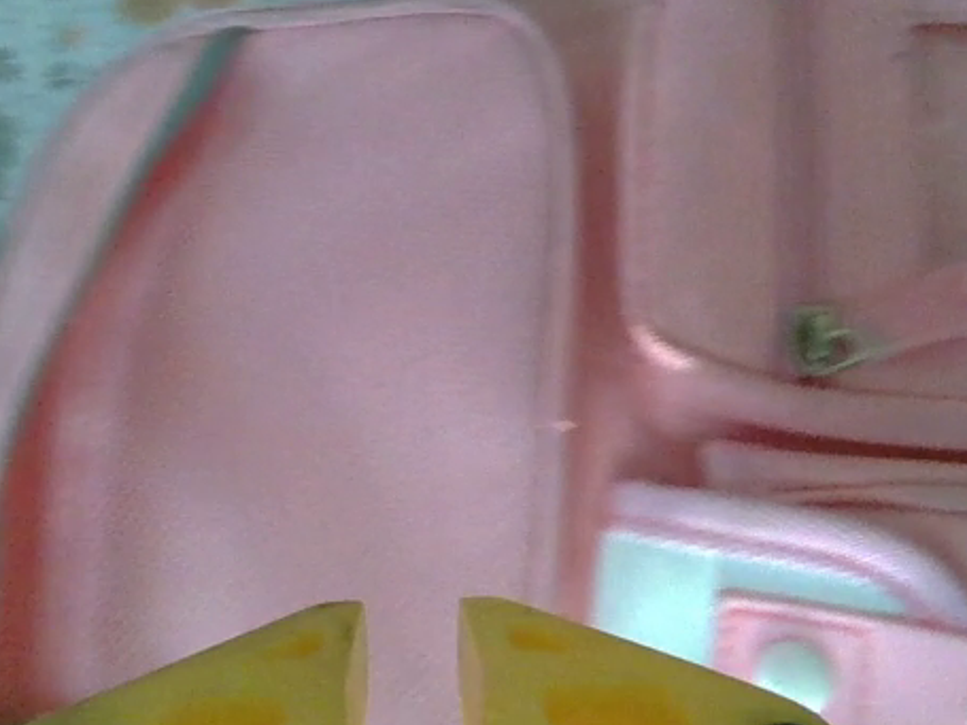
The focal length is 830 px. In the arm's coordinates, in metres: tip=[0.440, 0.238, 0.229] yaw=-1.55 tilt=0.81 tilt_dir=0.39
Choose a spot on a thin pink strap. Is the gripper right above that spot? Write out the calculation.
Thin pink strap: at (963, 711)
Where the gripper would land: (628, 599)
Gap right in the image: about 0.069 m
Gap up in the image: about -0.016 m
Image right, in the arm's axes = (cos(yaw), sin(yaw)) = (cos(-1.55), sin(-1.55)) = (0.021, -1.000)
Image up, in the arm's axes = (-sin(yaw), cos(yaw)) = (1.000, 0.021)
Move = gap right * image right + gap up * image up = 0.069 * (0.021, -1.000) + (-0.016) * (1.000, 0.021) = (-0.015, -0.069) m
Goal = tip + move = (0.440, 0.238) + (-0.015, -0.069) = (0.425, 0.169) m
Length of the move = sqrt((-0.015)^2 + (-0.069)^2) = 0.071 m
Lined up (within 0.02 m)? 0.071 >= 0.02, so no
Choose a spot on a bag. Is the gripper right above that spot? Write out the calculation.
Bag: at (483, 285)
Where the gripper would land: (628, 599)
Gap right in the image: about -0.012 m
Gap up in the image: about 0.072 m
Image right, in the arm's axes = (cos(yaw), sin(yaw)) = (cos(-1.55), sin(-1.55)) = (0.021, -1.000)
Image up, in the arm's axes = (-sin(yaw), cos(yaw)) = (1.000, 0.021)
Move = gap right * image right + gap up * image up = -0.012 * (0.021, -1.000) + 0.072 * (1.000, 0.021) = (0.072, 0.014) m
Goal = tip + move = (0.440, 0.238) + (0.072, 0.014) = (0.512, 0.252) m
Length of the move = sqrt(0.072^2 + 0.014^2) = 0.073 m
Lined up (within 0.02 m)? 0.073 >= 0.02, so no
